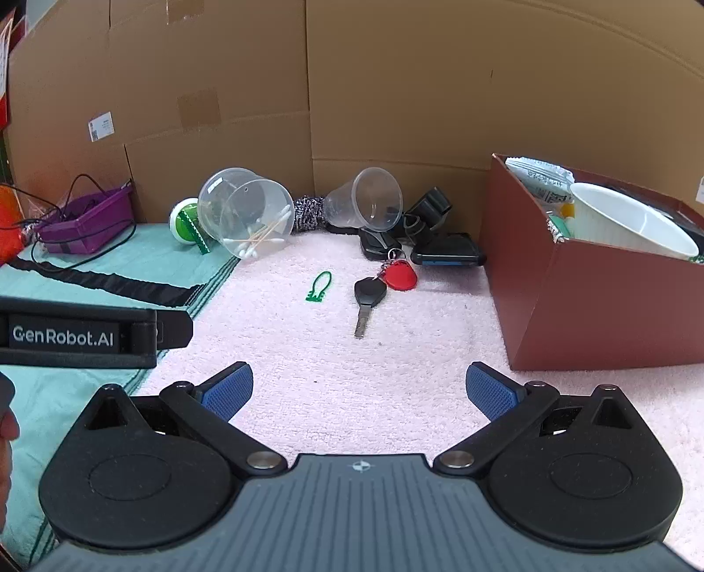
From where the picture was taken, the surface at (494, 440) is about 6.3 cm away.
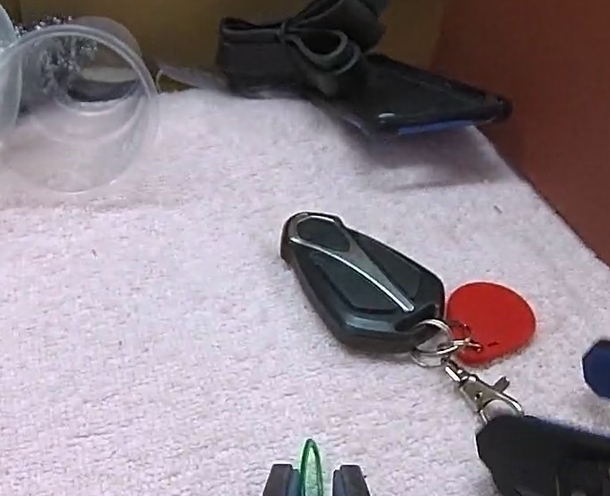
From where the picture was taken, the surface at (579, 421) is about 19.3 cm away.
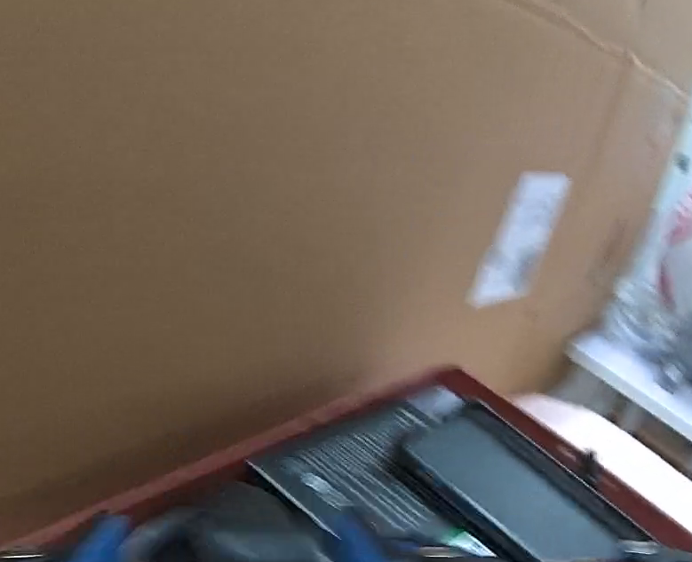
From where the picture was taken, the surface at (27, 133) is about 16.0 cm away.
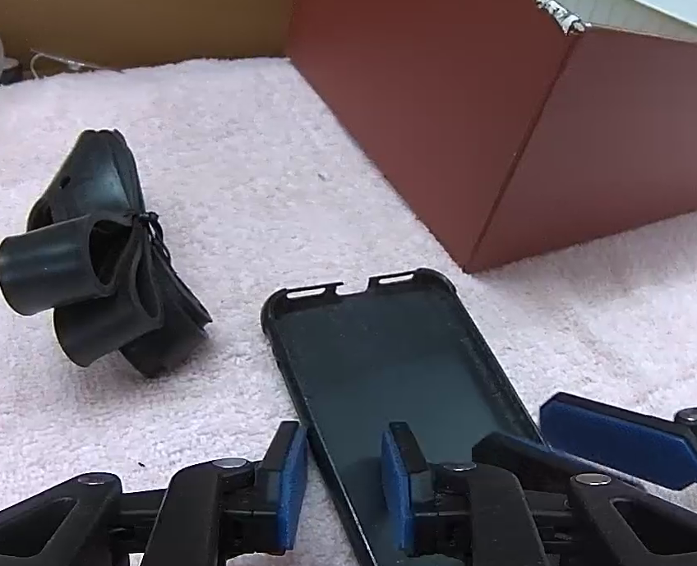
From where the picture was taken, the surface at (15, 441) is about 15.3 cm away.
